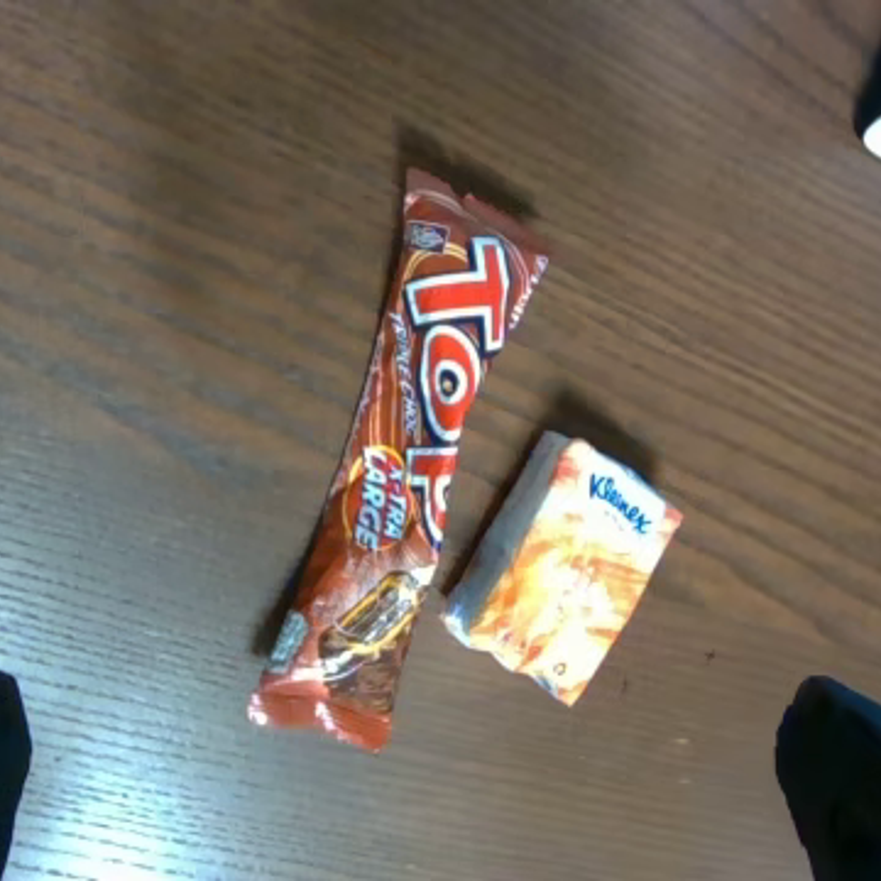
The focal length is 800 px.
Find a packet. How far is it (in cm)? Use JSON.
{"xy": [471, 265], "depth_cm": 22.3}
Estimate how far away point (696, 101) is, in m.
0.28
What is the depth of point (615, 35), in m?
0.26
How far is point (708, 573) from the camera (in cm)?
30.4
